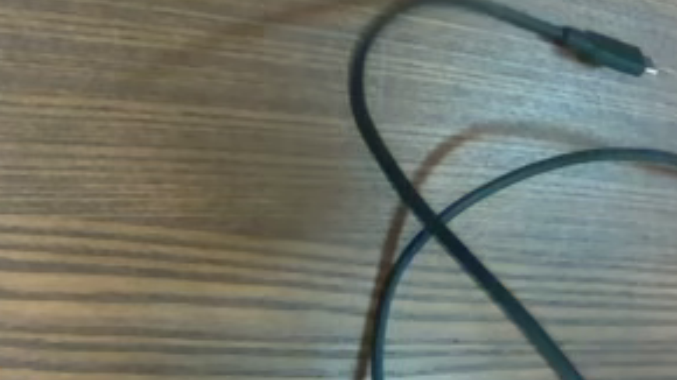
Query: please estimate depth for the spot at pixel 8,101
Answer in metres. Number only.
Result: 0.186
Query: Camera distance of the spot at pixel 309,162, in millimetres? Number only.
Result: 232
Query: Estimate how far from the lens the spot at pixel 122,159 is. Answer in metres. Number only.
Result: 0.204
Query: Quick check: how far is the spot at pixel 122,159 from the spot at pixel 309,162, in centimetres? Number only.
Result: 5.8
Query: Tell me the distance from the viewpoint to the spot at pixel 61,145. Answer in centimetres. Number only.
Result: 19.5
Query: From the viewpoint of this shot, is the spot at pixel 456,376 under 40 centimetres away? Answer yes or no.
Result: yes
